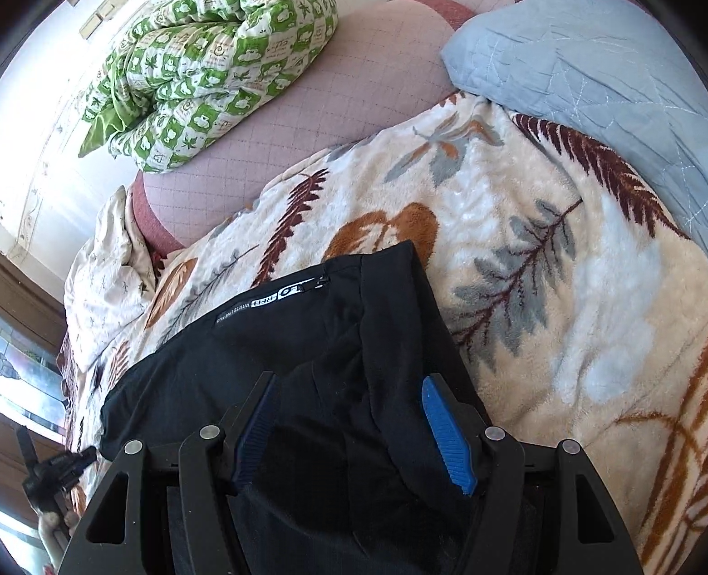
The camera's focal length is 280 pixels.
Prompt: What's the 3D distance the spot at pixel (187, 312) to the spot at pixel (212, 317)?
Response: about 8.9cm

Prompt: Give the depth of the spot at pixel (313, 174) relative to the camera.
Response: about 38.1cm

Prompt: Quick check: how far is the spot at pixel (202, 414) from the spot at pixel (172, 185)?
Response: about 41.2cm

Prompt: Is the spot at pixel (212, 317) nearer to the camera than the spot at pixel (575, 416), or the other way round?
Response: the spot at pixel (575, 416)

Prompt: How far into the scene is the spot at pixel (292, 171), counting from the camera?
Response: about 41.6cm

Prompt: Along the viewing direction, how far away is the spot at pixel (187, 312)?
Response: about 33.3cm

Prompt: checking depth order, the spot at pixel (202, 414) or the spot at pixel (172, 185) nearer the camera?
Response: the spot at pixel (202, 414)

